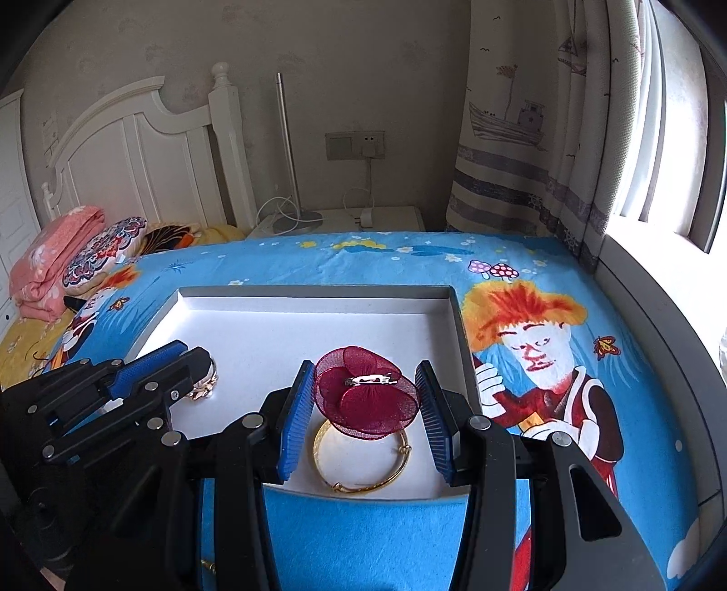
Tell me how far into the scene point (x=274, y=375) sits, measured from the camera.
about 209 millimeters
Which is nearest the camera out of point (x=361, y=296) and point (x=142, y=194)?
point (x=361, y=296)
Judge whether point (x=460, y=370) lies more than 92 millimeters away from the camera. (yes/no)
yes
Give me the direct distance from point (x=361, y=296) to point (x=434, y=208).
about 702 millimeters
